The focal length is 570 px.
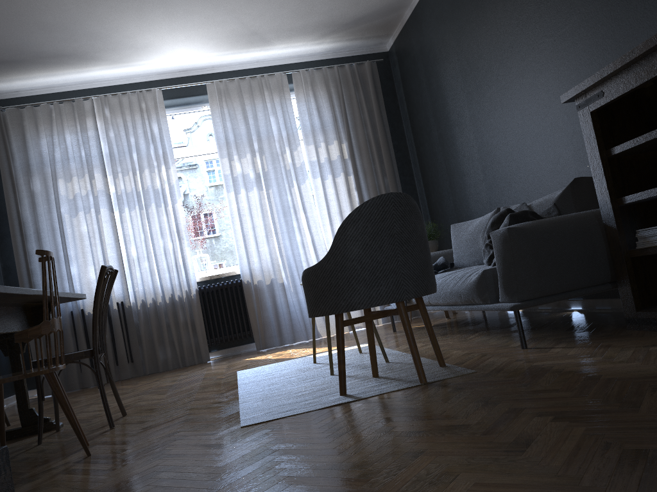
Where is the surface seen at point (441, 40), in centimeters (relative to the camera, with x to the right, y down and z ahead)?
(99, -190, 501)

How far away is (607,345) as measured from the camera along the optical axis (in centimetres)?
240

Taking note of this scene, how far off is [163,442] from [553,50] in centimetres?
313

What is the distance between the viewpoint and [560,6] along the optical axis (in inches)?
133

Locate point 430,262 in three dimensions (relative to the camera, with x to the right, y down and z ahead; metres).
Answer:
(0.46, 0.03, 2.57)

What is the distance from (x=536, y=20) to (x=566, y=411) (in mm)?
2893

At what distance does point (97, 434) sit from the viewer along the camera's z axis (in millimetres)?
2729

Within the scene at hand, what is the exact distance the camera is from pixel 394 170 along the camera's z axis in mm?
6057

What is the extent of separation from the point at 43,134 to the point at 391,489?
544 centimetres

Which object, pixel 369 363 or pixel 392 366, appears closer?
pixel 392 366

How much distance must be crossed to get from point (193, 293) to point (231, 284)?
1.26 feet

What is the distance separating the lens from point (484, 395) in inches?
77.1

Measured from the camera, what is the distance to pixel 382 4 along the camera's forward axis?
5.35 metres

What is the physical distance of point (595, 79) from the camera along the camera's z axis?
8.27ft

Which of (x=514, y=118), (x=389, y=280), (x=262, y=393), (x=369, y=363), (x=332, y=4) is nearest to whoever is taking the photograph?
(x=389, y=280)

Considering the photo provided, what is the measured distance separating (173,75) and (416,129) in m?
2.60

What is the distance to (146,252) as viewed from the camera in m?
5.55

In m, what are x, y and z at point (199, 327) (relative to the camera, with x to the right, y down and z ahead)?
(-1.25, 0.71, 5.54)

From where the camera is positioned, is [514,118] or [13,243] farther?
[13,243]

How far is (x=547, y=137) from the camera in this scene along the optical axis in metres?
3.74

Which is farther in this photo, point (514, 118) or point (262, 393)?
point (514, 118)

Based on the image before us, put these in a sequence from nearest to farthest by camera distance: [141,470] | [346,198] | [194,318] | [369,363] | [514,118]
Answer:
[141,470]
[369,363]
[514,118]
[194,318]
[346,198]

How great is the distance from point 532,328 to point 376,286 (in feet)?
4.74
